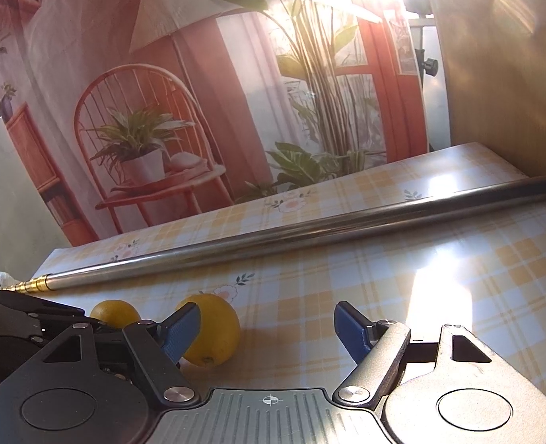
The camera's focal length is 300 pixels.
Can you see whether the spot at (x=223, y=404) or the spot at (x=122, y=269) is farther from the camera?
the spot at (x=122, y=269)
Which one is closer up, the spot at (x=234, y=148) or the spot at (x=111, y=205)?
the spot at (x=234, y=148)
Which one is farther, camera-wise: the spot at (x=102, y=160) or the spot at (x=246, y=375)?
the spot at (x=102, y=160)
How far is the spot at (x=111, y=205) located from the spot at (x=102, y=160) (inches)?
6.2 in
